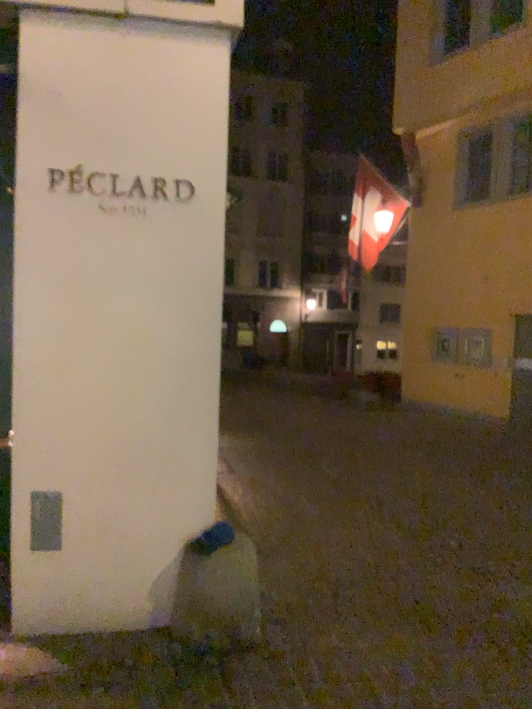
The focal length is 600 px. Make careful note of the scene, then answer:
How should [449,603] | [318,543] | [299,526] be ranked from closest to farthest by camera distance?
1. [449,603]
2. [318,543]
3. [299,526]

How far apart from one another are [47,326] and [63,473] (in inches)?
28.9

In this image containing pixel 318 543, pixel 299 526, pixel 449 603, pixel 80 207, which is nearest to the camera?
pixel 80 207

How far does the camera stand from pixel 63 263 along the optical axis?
9.51 feet

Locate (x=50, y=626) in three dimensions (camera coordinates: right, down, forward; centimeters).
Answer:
(-108, 141, 300)

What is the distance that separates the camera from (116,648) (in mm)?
2891

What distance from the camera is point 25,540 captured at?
2.95 m

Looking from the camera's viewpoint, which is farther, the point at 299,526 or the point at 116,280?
the point at 299,526

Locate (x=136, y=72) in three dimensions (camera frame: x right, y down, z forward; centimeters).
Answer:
(-63, -134, 290)

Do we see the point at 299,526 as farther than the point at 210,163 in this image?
Yes

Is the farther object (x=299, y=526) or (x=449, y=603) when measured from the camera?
(x=299, y=526)

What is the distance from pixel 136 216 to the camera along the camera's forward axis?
2.94 meters

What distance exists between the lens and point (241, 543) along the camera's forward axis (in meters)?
3.00

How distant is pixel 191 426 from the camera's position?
304cm

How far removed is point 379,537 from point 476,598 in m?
0.90

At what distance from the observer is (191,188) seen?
296 centimetres

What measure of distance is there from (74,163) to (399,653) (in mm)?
2882

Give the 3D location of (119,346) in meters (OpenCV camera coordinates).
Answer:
(-0.73, 0.00, 2.97)

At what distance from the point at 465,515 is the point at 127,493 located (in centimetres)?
306

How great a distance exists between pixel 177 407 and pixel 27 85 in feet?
5.55

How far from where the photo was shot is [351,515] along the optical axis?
15.7 feet

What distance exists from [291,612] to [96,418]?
1.51 m

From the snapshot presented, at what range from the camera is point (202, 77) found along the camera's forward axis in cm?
296
